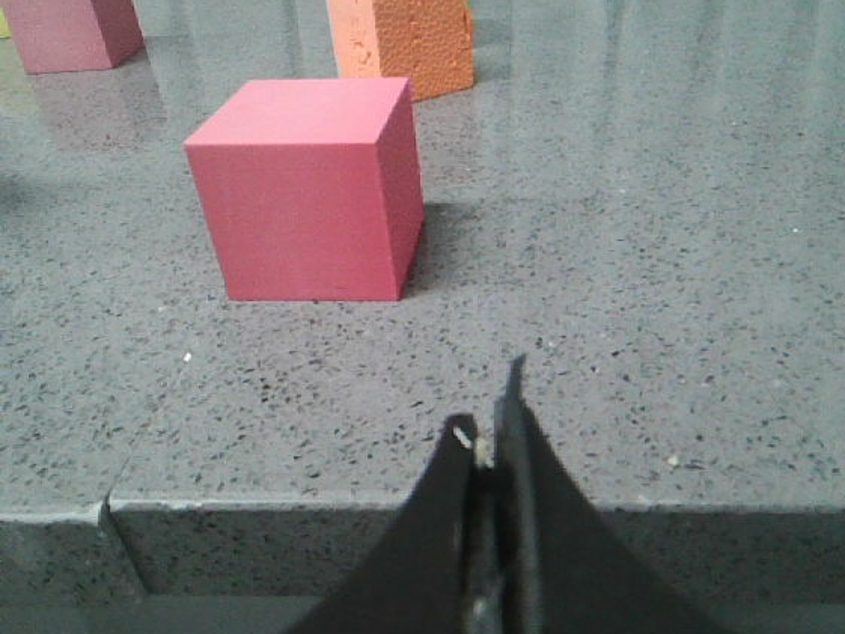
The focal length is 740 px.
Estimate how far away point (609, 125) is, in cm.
38.2
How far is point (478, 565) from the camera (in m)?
0.083
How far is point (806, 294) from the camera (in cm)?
24.9
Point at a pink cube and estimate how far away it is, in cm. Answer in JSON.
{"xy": [306, 163], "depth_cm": 23.3}
